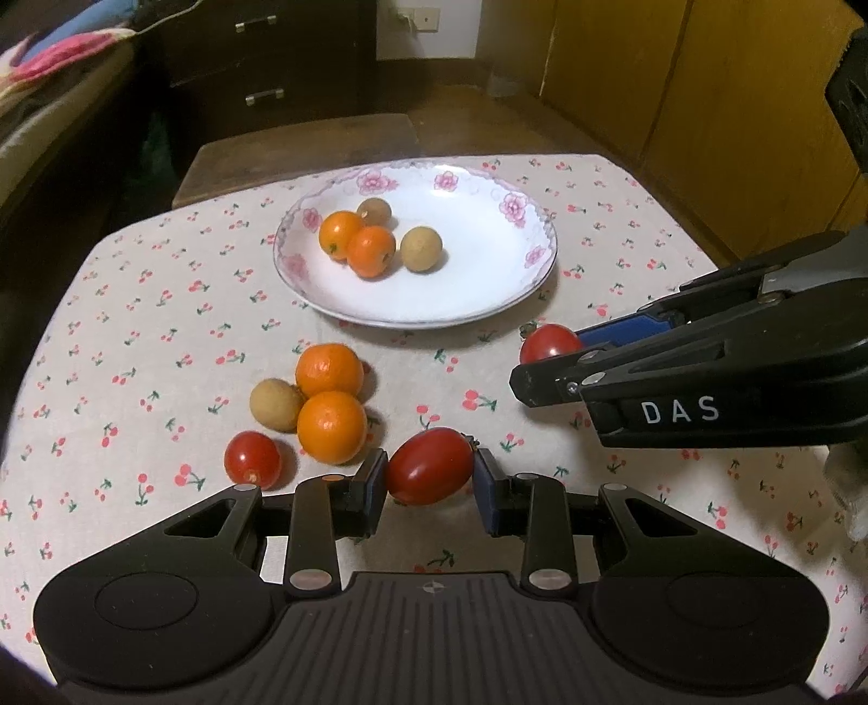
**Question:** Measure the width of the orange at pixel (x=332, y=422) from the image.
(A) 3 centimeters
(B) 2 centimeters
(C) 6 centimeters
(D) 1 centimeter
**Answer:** (A) 3 centimeters

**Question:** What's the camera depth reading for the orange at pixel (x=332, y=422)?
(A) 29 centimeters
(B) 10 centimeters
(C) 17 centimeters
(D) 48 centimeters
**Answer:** (C) 17 centimeters

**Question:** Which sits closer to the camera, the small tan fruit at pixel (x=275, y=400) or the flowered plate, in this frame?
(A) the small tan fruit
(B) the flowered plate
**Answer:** (A) the small tan fruit

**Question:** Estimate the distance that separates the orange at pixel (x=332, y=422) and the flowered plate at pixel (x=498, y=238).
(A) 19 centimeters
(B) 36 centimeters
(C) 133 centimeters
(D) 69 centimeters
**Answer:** (A) 19 centimeters

